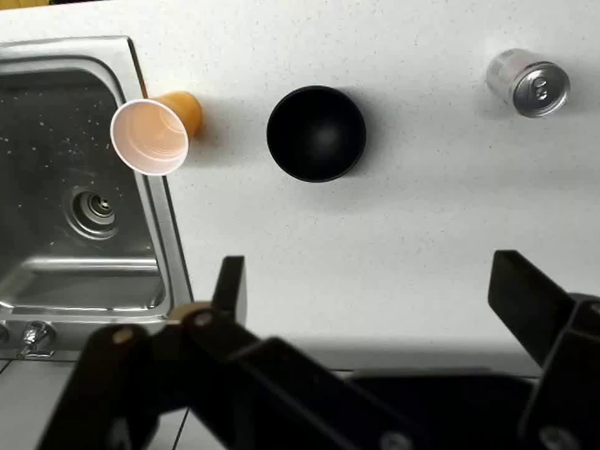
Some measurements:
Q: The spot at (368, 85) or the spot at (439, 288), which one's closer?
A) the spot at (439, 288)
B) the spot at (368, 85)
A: B
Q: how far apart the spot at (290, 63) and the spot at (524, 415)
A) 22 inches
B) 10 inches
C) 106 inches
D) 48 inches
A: A
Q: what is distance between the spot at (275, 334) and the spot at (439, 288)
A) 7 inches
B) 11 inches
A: B
